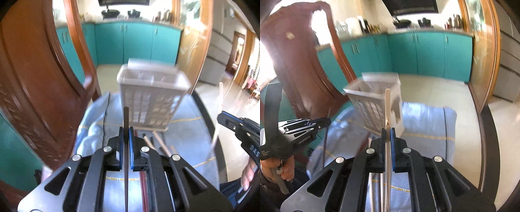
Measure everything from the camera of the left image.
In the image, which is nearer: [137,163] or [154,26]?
[137,163]

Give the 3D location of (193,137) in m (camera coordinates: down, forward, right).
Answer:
(0.107, 0.267, 0.229)

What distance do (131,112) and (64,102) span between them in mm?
147

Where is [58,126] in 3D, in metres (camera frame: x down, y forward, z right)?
(0.038, 0.154, -0.125)

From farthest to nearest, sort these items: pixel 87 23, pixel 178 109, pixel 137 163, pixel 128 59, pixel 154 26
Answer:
1. pixel 128 59
2. pixel 154 26
3. pixel 87 23
4. pixel 178 109
5. pixel 137 163

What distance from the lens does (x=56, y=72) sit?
6.01 inches

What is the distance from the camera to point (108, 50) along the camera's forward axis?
4.404 ft

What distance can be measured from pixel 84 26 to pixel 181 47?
1.36 meters

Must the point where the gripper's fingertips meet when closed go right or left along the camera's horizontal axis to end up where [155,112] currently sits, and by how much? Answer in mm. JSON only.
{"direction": "right", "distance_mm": 65}

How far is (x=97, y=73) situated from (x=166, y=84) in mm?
1431

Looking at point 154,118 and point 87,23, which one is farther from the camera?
point 87,23

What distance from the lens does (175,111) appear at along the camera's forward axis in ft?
0.66

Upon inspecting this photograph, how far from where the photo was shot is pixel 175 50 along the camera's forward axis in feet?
4.04

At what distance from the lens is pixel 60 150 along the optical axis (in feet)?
0.47

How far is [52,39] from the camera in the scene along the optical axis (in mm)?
122

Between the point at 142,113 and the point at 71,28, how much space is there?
0.29 m

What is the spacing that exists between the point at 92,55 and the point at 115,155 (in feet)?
4.76

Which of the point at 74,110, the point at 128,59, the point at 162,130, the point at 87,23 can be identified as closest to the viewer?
the point at 74,110

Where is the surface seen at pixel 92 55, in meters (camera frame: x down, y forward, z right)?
(-0.686, 1.214, -0.461)

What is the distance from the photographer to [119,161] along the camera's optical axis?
0.225 feet

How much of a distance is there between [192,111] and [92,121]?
1.256 ft

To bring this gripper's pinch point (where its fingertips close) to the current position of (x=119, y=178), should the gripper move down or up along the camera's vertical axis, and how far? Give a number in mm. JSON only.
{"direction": "down", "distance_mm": 146}

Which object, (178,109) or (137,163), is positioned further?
(178,109)

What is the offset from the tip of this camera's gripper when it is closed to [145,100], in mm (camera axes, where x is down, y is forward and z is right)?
(-44, 58, 39)

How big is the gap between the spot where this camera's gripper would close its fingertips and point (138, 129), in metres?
0.15

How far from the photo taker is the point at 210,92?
121.8 cm

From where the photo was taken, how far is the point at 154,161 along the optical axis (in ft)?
0.20
